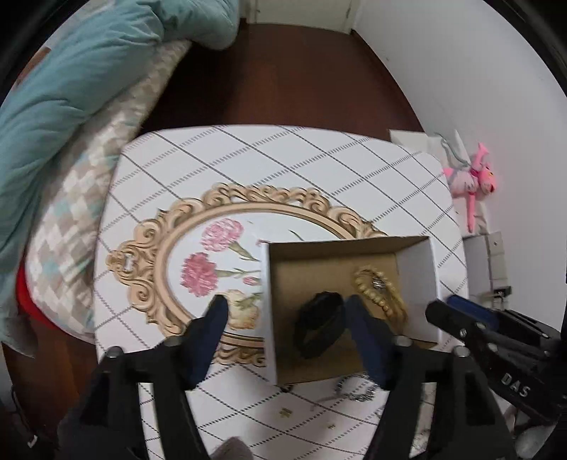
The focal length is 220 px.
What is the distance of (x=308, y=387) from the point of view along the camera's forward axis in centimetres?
21.0

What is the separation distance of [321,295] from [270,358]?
0.278 feet

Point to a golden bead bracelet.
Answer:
(381,297)

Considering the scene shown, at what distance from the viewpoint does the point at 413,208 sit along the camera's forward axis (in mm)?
287

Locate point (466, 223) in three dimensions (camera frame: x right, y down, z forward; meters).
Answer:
(0.670, -0.064, 0.598)

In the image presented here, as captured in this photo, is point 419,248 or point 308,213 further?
point 308,213

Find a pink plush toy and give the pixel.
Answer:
[475, 176]

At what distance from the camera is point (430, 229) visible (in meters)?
0.282

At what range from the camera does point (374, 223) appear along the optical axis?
27.1 centimetres

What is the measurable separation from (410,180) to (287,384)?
32.9 cm

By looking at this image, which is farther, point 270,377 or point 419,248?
point 419,248

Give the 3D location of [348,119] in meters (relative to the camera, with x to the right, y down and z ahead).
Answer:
(0.306, -0.591, 0.912)

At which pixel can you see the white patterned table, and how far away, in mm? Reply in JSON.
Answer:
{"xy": [283, 159], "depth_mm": 278}

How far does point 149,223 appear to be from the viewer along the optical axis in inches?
9.24

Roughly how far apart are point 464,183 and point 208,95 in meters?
1.176

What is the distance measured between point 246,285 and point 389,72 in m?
1.569

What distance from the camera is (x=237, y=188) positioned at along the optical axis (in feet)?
0.852

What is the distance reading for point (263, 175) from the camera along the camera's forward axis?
0.880 feet

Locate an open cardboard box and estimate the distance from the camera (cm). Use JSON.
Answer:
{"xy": [416, 272], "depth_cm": 21.8}

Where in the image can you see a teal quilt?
[71,88]

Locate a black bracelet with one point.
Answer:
[319,325]

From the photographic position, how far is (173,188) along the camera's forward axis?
25.0 centimetres

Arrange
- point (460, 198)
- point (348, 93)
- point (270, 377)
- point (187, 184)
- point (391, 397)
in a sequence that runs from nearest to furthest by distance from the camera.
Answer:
point (391, 397)
point (270, 377)
point (187, 184)
point (460, 198)
point (348, 93)
